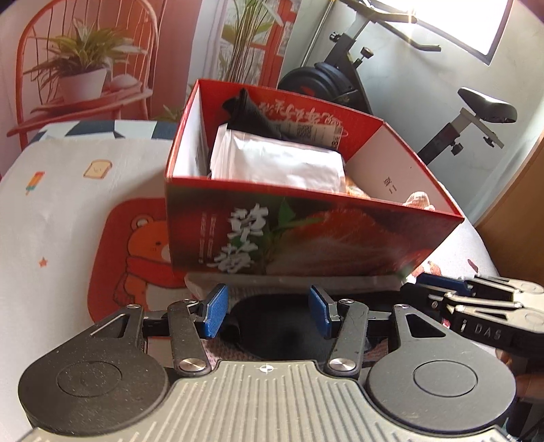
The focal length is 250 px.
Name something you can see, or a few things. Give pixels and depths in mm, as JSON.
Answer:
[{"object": "red box", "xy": [306, 238], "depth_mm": 213}, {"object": "black glove", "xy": [251, 112], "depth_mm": 280}, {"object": "cloth", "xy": [68, 203], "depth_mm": 263}, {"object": "orange bear", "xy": [142, 251], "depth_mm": 256}, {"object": "white packet", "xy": [279, 163], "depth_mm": 248}, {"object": "exercise bike", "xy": [357, 81], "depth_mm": 907}]

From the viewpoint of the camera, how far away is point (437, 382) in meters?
0.045

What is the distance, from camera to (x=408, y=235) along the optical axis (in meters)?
0.235

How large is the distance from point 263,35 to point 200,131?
2.229 ft

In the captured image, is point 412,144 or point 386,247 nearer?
point 386,247

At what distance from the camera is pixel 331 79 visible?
979 mm

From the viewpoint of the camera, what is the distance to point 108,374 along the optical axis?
0.048 meters

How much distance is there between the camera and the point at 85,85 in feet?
1.553

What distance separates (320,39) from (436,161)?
3.066ft

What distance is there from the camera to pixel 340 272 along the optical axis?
0.271 meters

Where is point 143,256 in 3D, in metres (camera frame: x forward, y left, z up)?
(0.253, 0.134, -0.030)

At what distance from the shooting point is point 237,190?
0.545ft

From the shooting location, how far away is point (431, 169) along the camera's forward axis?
40.80 inches

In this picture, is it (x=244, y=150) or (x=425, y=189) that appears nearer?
(x=244, y=150)

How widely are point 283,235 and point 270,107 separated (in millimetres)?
227

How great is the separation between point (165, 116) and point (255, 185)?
2.434 feet

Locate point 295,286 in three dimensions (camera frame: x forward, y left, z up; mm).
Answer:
(255, -29, -58)

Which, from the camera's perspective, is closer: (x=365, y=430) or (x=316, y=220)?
(x=365, y=430)
